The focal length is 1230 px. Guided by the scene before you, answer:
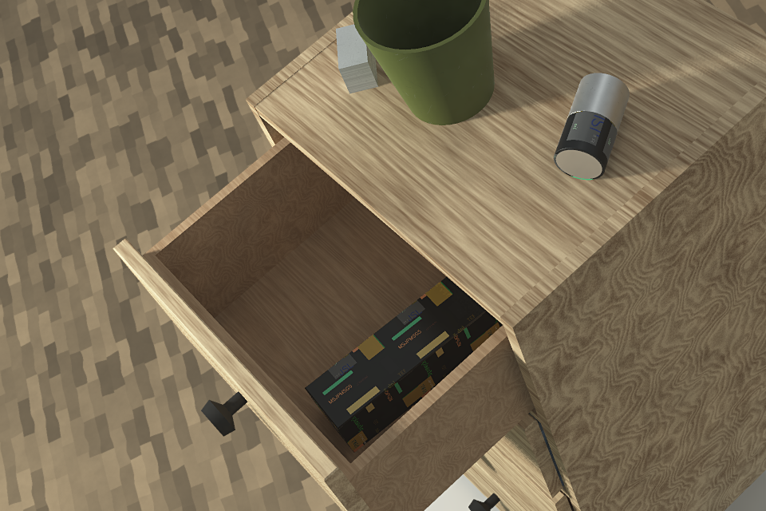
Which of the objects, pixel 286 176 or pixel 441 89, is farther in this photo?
pixel 286 176

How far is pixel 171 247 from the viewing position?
89.8 cm

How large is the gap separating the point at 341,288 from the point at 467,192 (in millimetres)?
192

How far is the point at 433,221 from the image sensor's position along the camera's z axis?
31.25 inches

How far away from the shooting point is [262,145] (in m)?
2.884

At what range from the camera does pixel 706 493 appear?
1157mm

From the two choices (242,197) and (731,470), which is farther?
(731,470)

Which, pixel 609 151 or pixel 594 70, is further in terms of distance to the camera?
pixel 594 70

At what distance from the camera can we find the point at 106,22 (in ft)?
10.751

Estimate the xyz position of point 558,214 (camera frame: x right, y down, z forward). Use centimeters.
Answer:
(11.0, -2.6, 77.1)

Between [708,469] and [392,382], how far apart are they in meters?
0.412

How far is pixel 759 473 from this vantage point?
123.1cm

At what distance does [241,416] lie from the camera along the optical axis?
249.7 cm

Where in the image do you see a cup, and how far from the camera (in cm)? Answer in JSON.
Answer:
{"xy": [437, 69], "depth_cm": 77.4}

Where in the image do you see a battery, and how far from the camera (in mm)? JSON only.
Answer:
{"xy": [591, 126], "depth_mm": 760}

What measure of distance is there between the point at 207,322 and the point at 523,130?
25.2cm

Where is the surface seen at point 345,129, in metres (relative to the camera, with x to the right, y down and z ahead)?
(-0.026, -0.088, 0.857)

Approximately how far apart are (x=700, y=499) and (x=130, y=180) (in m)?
2.042

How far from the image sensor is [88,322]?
107.75 inches
